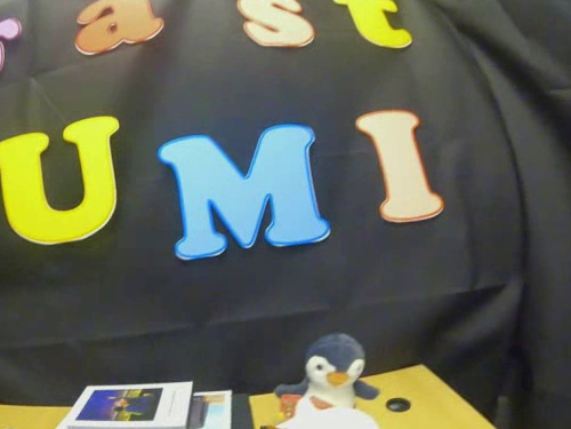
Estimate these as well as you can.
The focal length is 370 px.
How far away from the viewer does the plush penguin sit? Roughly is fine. 0.52 meters.
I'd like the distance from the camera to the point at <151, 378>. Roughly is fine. 0.72 meters.
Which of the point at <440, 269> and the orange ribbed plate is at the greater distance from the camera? No orange ribbed plate in this image.
